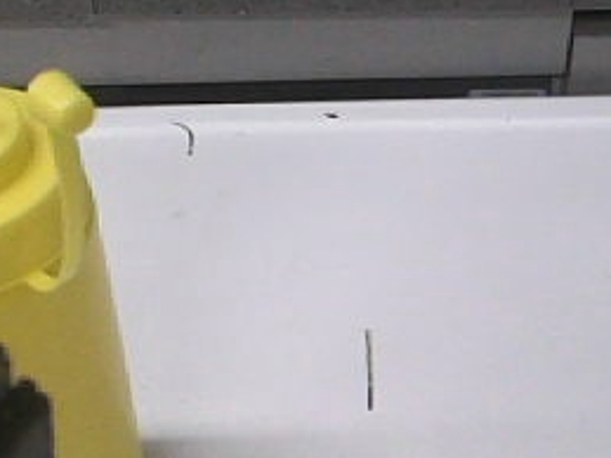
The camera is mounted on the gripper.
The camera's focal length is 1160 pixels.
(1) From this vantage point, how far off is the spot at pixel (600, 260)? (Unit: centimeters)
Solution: about 48.4 cm
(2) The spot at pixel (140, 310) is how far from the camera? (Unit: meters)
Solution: about 0.474 m
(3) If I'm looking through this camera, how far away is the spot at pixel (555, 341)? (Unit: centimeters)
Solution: about 45.5 cm
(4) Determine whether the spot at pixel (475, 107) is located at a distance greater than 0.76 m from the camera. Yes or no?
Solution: no
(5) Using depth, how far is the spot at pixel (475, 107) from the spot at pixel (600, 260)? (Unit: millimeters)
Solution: about 111 mm
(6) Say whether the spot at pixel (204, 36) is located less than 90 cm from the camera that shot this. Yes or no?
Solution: yes
